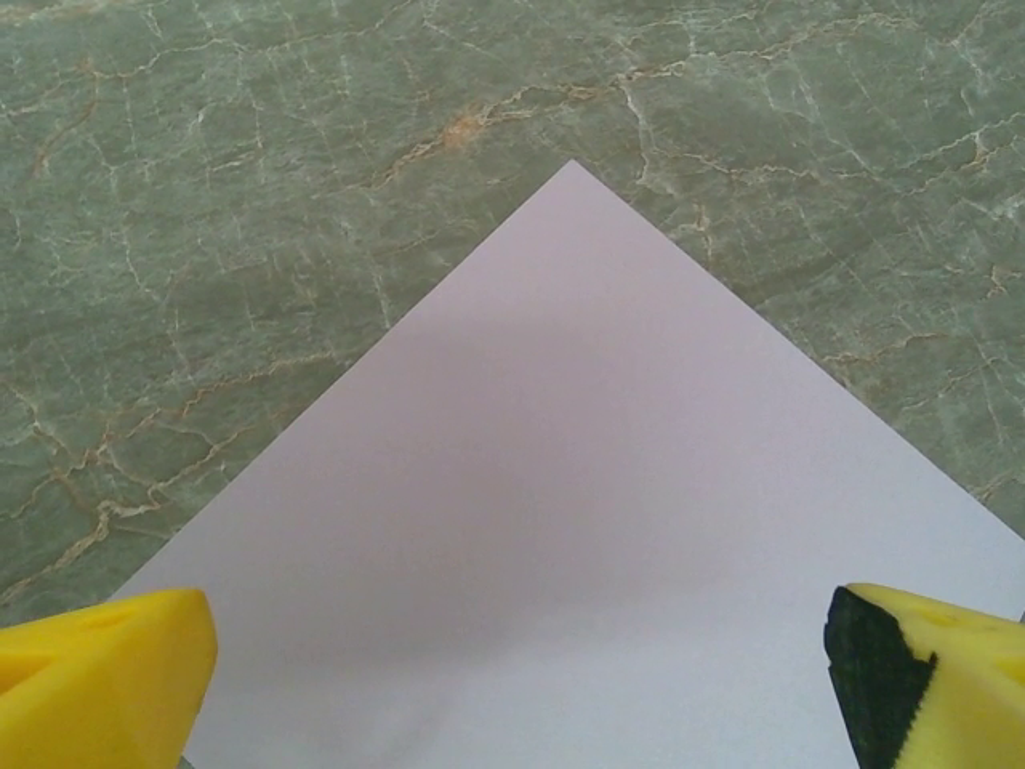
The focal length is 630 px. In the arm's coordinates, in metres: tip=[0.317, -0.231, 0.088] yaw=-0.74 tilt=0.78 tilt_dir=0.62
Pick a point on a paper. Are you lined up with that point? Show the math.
Paper: pixel (556, 537)
Spot straight below the gripper: (459, 606)
Offset right in the image: about 0.026 m
Offset up in the image: about 0.018 m
Image right, in the arm's axes = (cos(yaw), sin(yaw)) = (cos(-0.74), sin(-0.74)) = (0.738, -0.674)
Image up, in the arm's axes = (-sin(yaw), cos(yaw)) = (0.674, 0.738)
Move = offset right * image right + offset up * image up = 0.026 * (0.738, -0.674) + 0.018 * (0.674, 0.738) = (0.031, -0.004) m
Target = tip + move = (0.317, -0.231) + (0.031, -0.004) = (0.348, -0.235) m
Length of the move = sqrt(0.031^2 + (-0.004)^2) = 0.031 m
Lined up (within 0.02 m)? 0.031 >= 0.02, so no
